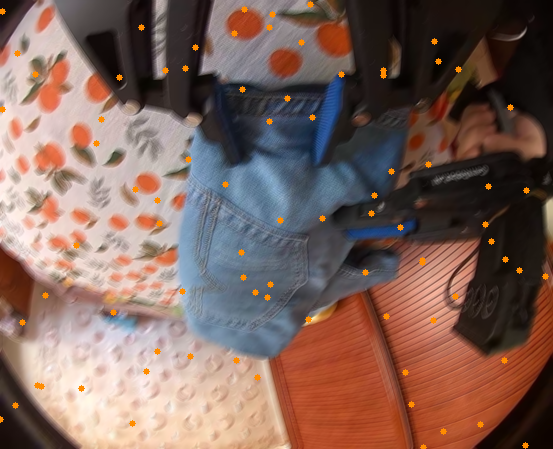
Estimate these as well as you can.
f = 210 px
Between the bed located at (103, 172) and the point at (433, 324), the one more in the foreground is the bed located at (103, 172).
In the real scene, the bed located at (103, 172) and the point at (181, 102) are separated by 15.3 centimetres, point to point.
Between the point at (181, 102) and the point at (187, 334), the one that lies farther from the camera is the point at (187, 334).
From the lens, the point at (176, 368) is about 140.1 centimetres away.
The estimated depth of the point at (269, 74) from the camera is 12.9 centimetres.
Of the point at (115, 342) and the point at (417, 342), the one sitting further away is the point at (115, 342).
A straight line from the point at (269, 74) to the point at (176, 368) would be 211.9 centimetres long.
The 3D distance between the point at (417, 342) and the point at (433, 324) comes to 8.7 centimetres.
